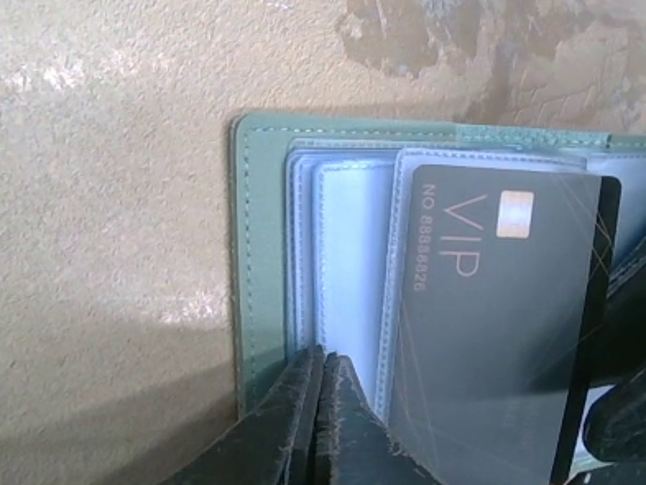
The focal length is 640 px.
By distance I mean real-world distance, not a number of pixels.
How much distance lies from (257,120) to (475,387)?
8.2 cm

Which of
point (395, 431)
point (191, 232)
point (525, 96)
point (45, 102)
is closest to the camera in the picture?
point (45, 102)

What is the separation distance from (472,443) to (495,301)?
38mm

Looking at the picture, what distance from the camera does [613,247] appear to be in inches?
6.01

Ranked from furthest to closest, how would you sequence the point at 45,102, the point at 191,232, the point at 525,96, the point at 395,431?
the point at 525,96, the point at 395,431, the point at 191,232, the point at 45,102

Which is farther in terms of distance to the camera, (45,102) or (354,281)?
(354,281)

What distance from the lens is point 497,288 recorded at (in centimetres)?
14.9

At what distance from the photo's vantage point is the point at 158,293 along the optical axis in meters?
0.131

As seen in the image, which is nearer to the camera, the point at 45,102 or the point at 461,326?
the point at 45,102

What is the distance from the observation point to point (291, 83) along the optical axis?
0.489ft

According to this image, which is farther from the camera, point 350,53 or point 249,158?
point 350,53

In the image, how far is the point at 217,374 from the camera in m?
0.141

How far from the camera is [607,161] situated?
15.3 cm

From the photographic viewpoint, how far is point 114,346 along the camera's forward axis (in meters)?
0.125

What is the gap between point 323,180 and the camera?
0.142 meters

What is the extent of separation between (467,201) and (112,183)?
7.5 centimetres

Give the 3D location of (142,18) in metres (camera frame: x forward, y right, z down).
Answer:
(0.125, -0.034, -0.043)

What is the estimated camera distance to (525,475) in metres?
0.163

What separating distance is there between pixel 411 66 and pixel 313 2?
0.037 meters

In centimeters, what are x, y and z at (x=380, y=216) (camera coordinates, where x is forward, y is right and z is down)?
(14.5, 1.3, -0.6)

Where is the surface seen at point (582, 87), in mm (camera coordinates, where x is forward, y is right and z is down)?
(238, 98, -58)

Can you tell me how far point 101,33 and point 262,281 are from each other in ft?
0.193

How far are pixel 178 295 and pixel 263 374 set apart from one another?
0.092 feet
